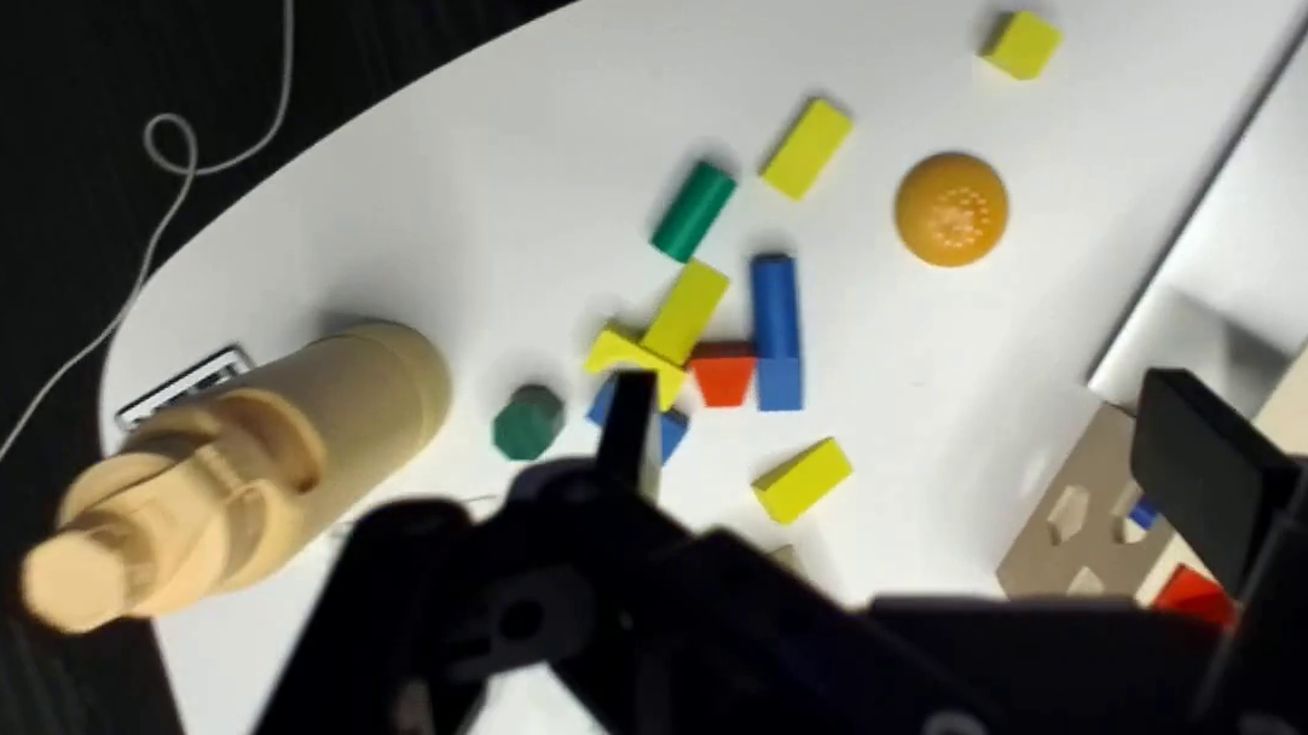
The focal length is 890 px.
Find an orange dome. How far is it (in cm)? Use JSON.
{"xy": [950, 209], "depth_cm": 54.4}
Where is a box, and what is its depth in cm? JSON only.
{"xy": [1041, 566], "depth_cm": 55.3}
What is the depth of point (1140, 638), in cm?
9.1
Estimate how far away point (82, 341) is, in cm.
143.6
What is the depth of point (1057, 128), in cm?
54.9
